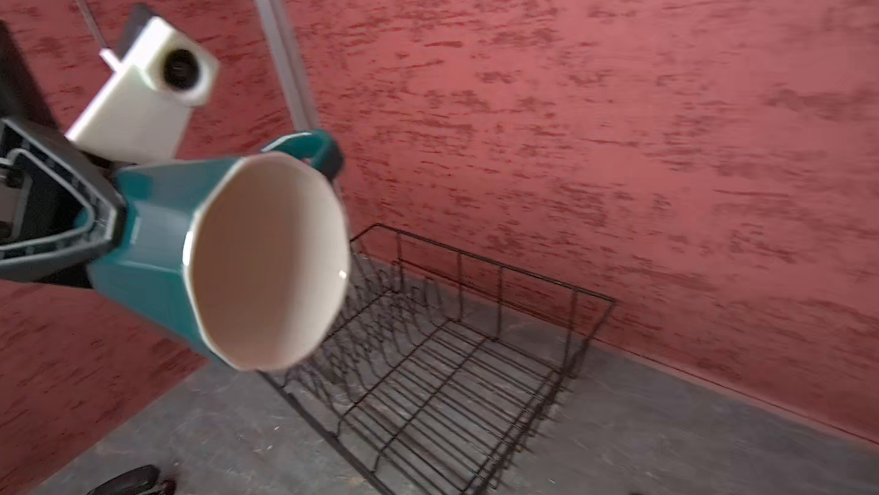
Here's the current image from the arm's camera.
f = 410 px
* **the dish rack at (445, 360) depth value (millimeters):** 633
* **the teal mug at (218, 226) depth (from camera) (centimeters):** 14.2
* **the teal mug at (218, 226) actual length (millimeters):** 115
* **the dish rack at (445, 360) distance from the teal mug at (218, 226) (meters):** 0.520
